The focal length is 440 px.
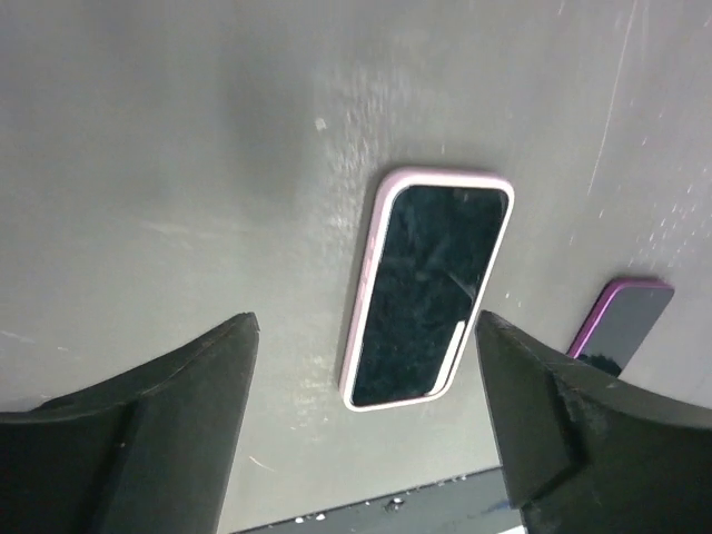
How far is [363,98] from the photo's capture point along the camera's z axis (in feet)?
0.605

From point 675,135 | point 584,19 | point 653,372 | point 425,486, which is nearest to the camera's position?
point 584,19

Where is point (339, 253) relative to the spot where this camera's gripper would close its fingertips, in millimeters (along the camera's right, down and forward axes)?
(-12, -27, 70)

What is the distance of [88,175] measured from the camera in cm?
16.2

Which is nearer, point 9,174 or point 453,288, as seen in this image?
point 9,174

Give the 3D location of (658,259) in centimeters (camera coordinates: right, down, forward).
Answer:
(22.3, -0.6, 32.4)

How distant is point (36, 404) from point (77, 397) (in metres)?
0.161

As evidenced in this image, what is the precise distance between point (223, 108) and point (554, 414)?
0.500ft

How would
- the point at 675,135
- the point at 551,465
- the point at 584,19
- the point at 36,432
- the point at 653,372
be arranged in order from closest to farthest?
the point at 36,432 < the point at 551,465 < the point at 584,19 < the point at 675,135 < the point at 653,372

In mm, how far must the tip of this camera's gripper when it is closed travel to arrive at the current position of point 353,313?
93

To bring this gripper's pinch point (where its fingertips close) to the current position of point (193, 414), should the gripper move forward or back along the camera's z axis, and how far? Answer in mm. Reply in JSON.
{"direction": "back", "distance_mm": 53}

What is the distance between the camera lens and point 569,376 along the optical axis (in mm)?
90

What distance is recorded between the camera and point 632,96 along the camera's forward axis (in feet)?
0.776

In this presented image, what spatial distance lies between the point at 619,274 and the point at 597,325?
0.134ft

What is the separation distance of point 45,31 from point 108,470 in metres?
0.143

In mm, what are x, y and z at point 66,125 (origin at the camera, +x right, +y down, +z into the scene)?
(-104, -50, 151)

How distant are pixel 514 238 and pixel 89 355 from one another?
0.232m

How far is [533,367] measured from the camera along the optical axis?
9.6 cm

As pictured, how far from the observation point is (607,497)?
68 mm

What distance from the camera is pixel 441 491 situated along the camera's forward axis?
0.379m

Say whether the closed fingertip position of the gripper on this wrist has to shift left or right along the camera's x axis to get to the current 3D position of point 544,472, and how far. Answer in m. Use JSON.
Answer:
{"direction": "right", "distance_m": 0.038}

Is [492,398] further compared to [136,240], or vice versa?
[136,240]

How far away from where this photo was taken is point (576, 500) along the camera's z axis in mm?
77

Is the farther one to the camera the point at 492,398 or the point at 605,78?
the point at 605,78

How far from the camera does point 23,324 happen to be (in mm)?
180

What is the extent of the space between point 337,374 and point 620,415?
20.9cm

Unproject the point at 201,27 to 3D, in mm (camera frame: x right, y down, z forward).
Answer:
(-56, -85, 152)
